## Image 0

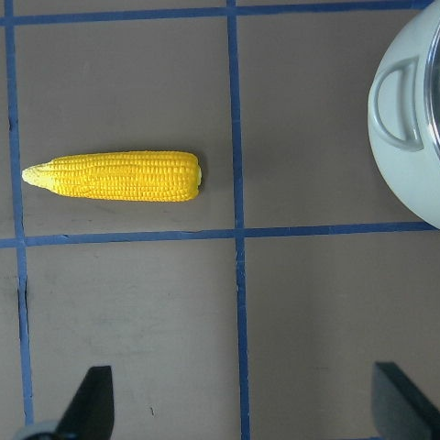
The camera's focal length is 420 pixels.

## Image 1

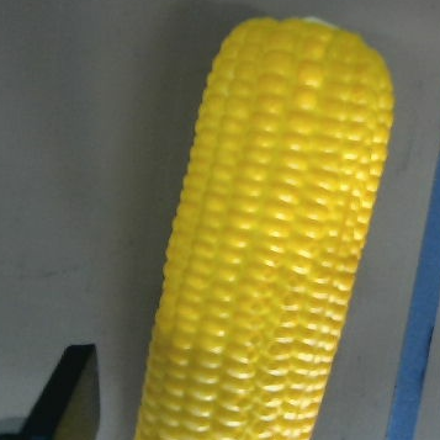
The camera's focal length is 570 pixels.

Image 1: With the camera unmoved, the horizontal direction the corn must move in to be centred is left.
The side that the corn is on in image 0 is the left.
